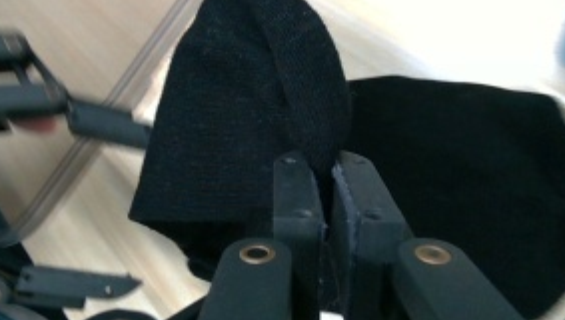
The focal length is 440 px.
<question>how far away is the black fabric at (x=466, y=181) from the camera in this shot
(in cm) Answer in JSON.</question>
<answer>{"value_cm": 16.8}</answer>
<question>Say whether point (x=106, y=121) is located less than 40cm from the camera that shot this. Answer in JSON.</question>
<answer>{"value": true}</answer>
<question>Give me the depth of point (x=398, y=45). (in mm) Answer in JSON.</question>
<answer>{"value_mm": 191}</answer>
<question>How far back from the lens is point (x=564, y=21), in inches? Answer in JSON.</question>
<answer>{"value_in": 6.6}</answer>
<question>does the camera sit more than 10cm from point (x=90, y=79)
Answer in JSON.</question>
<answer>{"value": true}</answer>
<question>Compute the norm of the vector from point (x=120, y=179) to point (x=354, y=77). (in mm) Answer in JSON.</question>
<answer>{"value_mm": 134}</answer>
